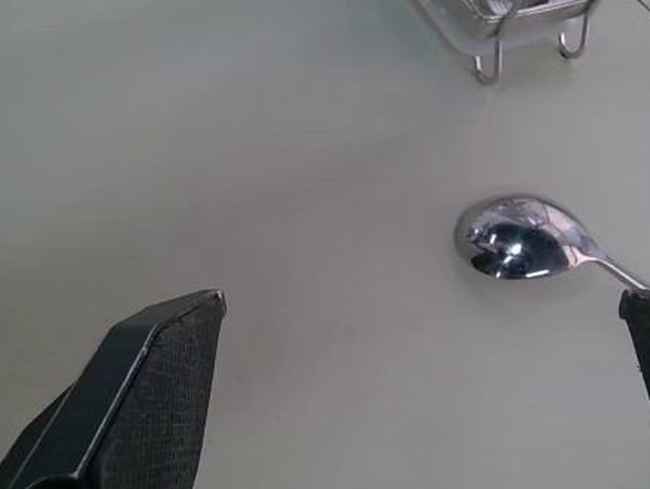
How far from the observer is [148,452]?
0.226 ft

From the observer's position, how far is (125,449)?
0.063m

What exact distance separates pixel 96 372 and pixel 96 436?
0.011 meters

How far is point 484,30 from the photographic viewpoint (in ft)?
0.919

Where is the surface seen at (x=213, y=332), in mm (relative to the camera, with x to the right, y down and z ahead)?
(-19, 15, 98)

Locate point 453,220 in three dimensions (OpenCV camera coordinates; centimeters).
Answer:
(5.3, -1.0, 23.8)

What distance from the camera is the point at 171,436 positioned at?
0.250 feet

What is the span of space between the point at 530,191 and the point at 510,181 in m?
0.010

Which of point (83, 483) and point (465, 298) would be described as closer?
point (83, 483)

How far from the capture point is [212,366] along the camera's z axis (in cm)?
9.7

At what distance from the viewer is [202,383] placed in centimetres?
9.1

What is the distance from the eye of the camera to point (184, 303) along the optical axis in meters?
0.092

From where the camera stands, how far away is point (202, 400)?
9.1 centimetres

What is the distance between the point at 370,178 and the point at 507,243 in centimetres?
6.1

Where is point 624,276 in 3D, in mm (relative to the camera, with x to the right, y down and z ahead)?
(120, 13, 232)

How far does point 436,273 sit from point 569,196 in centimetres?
8.0

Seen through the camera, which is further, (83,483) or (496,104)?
(496,104)

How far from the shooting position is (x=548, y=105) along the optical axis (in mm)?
286

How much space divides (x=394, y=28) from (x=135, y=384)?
0.865 feet

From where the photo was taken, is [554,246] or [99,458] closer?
[99,458]
